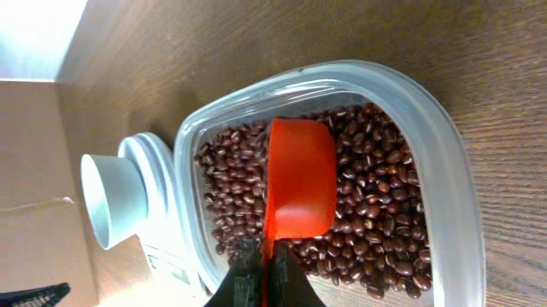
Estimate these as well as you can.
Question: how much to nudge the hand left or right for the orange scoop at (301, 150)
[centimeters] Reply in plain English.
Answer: Lining my fingers up with the orange scoop at (301, 150) takes a sideways move of 1.2 cm to the right.

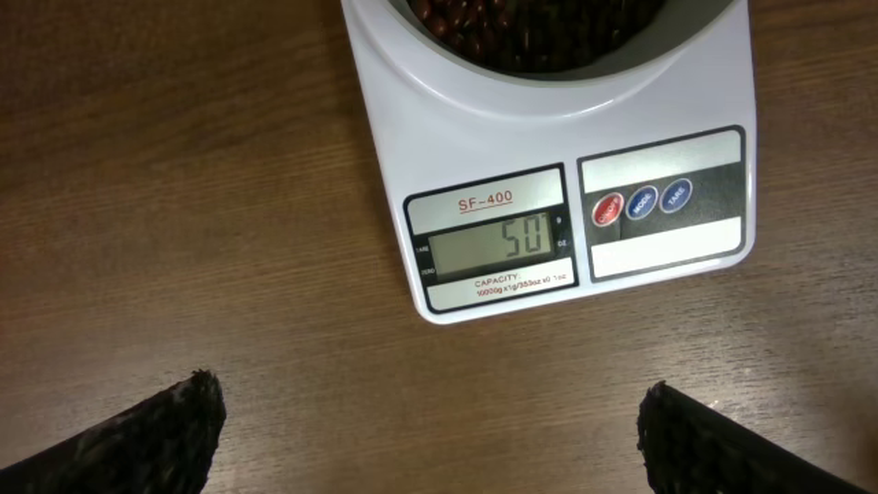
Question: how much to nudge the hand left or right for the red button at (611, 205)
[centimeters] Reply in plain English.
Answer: Lining my fingers up with the red button at (611, 205) takes a sideways move of 7.3 cm to the right.

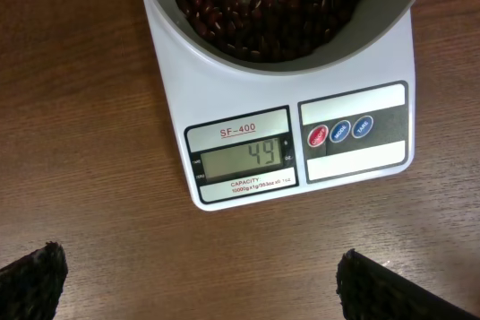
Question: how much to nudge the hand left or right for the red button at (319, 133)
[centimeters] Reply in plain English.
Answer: Lining my fingers up with the red button at (319, 133) takes a sideways move of 7.3 cm to the right.

